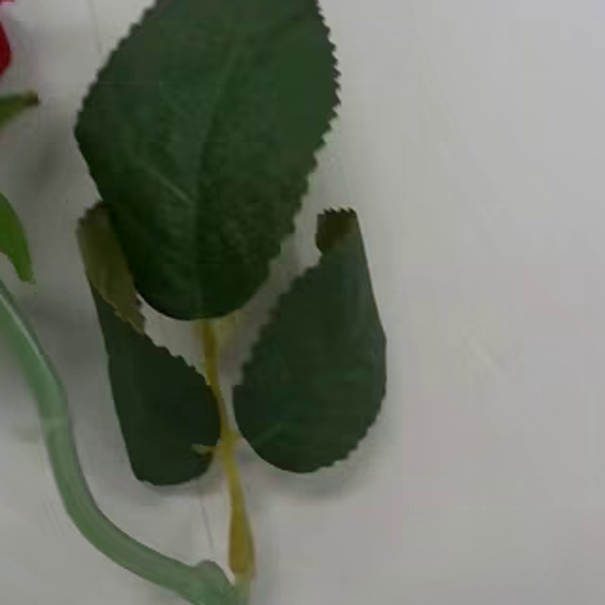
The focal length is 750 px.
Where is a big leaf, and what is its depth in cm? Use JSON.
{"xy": [211, 129], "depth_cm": 11.6}
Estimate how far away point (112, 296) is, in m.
0.118
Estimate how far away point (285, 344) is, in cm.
12.2
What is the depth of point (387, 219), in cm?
16.0
